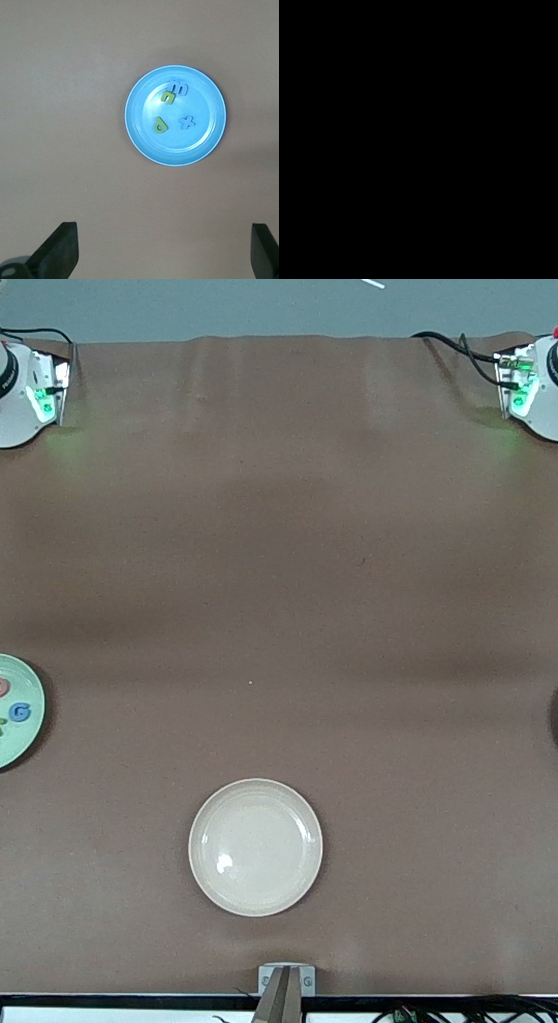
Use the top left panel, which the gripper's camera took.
- the blue plate located at column 202, row 145 real width: 20.2 centimetres
- measured depth of the blue plate located at column 202, row 145: 59.6 centimetres
